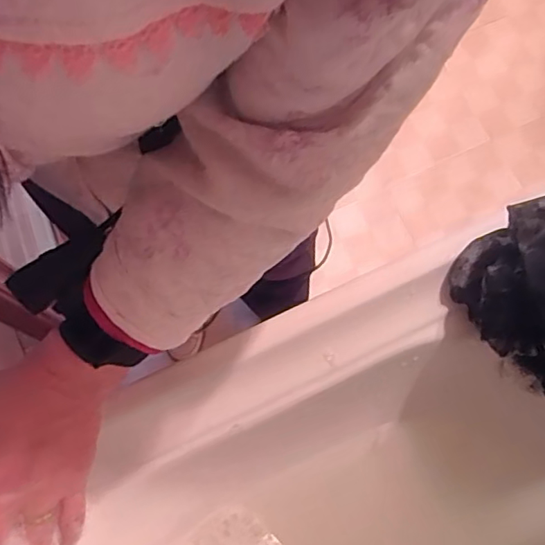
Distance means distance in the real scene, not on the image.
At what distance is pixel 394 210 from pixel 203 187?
1104 millimetres

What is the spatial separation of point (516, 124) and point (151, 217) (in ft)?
4.389

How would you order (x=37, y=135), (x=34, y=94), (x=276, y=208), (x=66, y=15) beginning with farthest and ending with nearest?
(x=276, y=208), (x=37, y=135), (x=34, y=94), (x=66, y=15)

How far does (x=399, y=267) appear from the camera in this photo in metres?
0.430

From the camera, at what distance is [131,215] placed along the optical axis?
0.349m

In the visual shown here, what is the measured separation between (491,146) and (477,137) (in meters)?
0.046

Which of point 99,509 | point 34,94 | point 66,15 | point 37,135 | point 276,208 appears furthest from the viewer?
point 99,509

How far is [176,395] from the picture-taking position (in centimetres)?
41.5

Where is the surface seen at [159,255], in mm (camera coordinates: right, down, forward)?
(-64, -9, 330)

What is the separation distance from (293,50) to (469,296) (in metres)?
0.269

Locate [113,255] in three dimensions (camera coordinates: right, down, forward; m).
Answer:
(-0.096, -0.009, 0.349)

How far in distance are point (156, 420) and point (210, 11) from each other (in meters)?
0.295

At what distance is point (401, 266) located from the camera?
0.430 metres

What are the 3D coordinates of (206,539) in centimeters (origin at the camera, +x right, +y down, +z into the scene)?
(-5.7, 23.0, 46.2)

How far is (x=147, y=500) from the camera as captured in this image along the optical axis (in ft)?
1.385

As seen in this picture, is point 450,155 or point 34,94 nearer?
point 34,94

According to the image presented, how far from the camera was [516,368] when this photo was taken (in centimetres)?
42.0

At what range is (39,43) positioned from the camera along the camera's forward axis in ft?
0.619

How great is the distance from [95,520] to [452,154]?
4.139ft

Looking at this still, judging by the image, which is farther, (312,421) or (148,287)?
(312,421)

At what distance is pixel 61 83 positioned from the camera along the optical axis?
20.2 cm

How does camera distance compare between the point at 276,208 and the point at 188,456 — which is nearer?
the point at 276,208

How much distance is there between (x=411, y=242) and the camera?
133.2cm
